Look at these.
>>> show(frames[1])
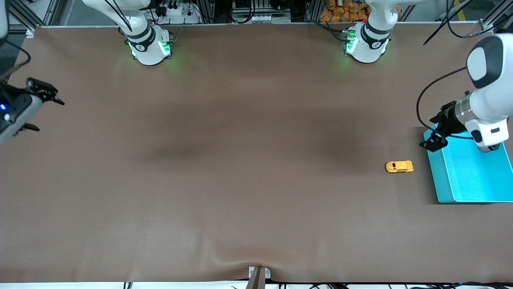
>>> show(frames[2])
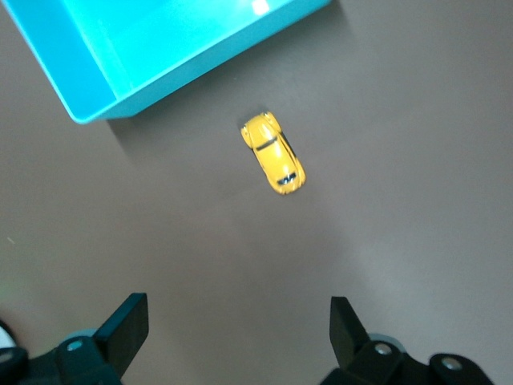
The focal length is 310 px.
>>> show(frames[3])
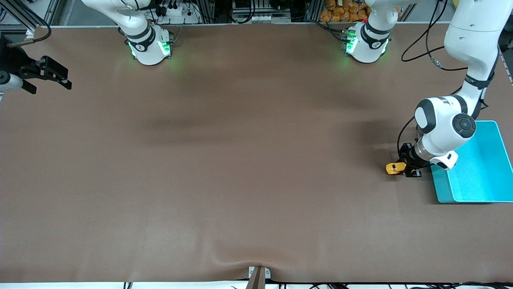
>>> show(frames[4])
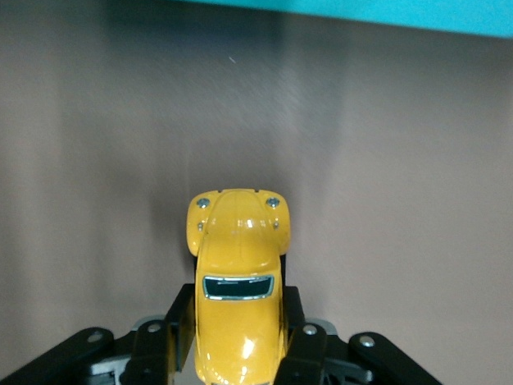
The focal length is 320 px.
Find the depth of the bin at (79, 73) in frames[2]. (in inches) Roughly 14.3 inches.
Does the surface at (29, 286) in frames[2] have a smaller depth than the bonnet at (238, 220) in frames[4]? No.
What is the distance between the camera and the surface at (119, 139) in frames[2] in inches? Roughly 16.8 inches.
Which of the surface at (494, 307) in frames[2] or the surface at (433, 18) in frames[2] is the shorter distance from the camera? The surface at (433, 18) in frames[2].
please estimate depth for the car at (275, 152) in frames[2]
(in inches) Roughly 15.0 inches.
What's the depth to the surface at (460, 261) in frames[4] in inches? Roughly 7.3 inches.
